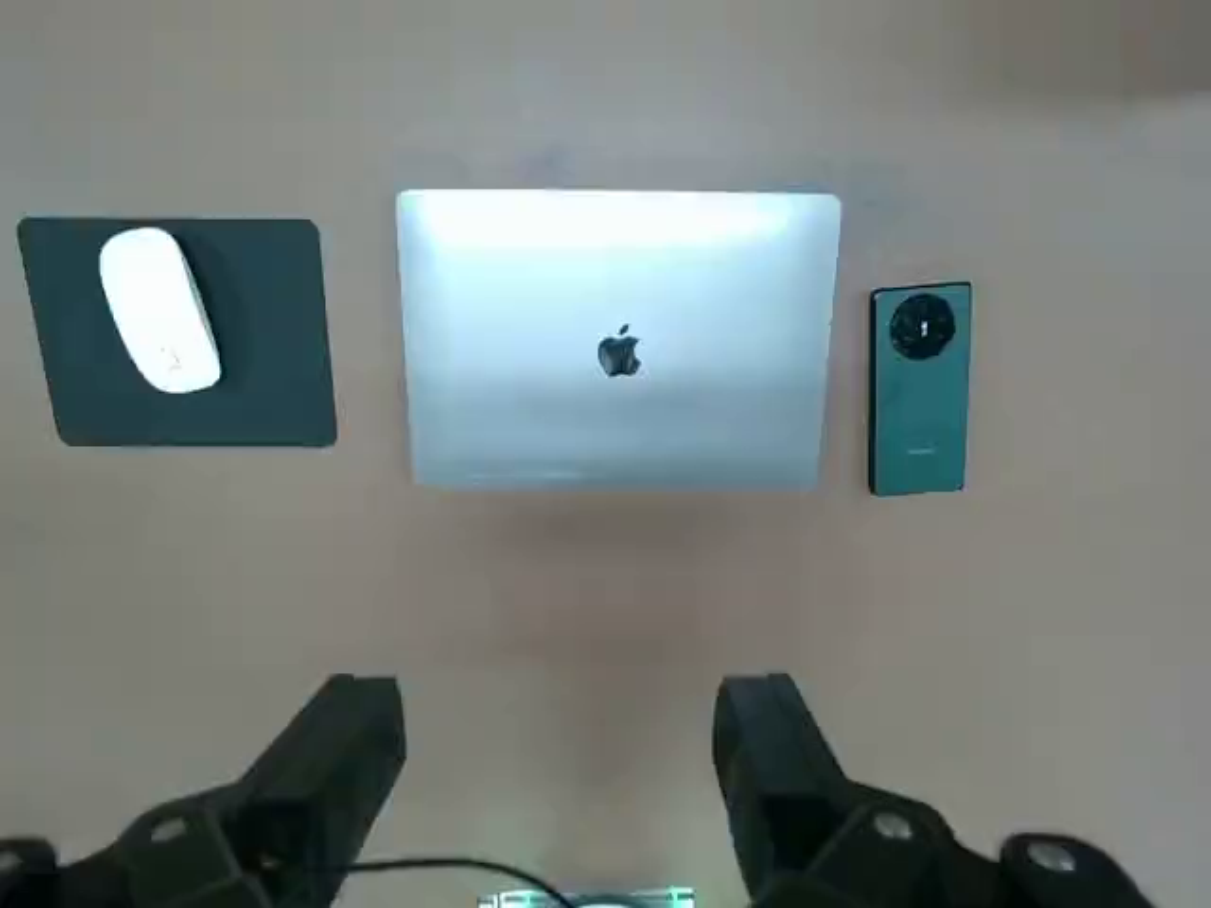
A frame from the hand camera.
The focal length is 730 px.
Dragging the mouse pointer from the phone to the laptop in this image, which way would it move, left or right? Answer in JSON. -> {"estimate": "left"}
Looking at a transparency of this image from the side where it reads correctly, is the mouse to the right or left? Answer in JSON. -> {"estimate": "left"}
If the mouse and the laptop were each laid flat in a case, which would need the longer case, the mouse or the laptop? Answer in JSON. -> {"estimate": "the laptop"}
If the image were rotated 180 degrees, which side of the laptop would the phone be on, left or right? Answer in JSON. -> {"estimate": "left"}
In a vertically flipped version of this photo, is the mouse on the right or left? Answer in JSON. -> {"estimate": "left"}
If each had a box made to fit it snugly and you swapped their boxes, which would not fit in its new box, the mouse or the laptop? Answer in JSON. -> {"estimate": "the laptop"}
